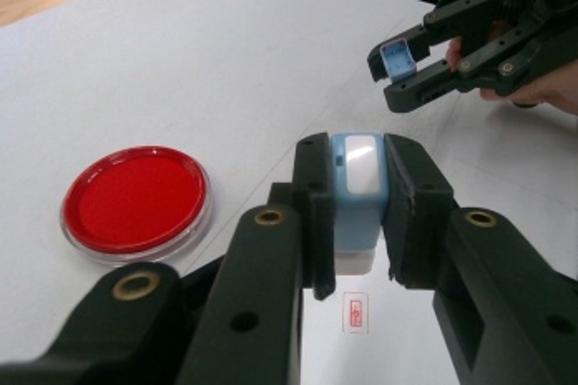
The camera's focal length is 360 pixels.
(1) Rebuilding this photo as paper cutout layers, should the light-blue stamp be placed in front of the cap at (396, 58)?
Solution: Yes.
(2) Which of the light-blue stamp or the cap at (396, 58) could a straight wire from the camera reach only using the longer length?
Solution: The cap.
(3) Turn the image a quarter turn counterclockwise. Which of the cap at (396, 58) or the light-blue stamp would then be further right?
Solution: The light-blue stamp.
